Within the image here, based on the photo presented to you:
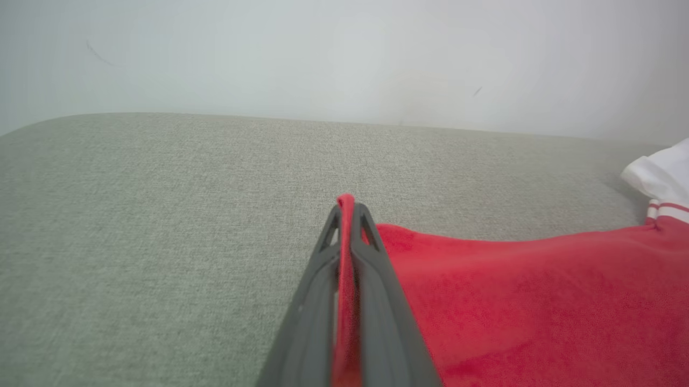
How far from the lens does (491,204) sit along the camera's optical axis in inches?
7.93

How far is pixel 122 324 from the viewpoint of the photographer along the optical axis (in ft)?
0.369

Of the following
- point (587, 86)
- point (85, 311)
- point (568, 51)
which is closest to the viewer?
point (85, 311)

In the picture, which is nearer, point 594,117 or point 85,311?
point 85,311

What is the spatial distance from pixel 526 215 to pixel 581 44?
1.332ft

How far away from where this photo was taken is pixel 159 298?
123 millimetres

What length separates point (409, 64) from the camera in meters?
0.394

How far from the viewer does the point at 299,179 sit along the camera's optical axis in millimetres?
198

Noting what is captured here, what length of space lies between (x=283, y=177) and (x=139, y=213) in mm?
95

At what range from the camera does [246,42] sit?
354 millimetres

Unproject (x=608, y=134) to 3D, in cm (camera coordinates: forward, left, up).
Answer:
(50.8, -54.2, 14.6)

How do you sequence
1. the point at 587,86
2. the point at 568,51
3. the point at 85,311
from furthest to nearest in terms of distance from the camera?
the point at 587,86
the point at 568,51
the point at 85,311

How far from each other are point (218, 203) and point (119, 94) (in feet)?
1.214

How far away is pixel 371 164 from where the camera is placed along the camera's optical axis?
224 millimetres

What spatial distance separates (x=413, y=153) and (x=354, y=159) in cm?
6.1

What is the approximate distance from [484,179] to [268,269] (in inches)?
7.62

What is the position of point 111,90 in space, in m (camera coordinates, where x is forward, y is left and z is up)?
(0.373, 0.350, 0.173)

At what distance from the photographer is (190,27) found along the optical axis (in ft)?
1.101

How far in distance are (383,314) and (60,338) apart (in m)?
0.144

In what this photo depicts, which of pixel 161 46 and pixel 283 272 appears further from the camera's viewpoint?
pixel 161 46

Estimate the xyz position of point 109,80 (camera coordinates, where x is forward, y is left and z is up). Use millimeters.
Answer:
(364, 345, 183)

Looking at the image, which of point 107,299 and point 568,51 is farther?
point 568,51

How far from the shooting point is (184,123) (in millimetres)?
260
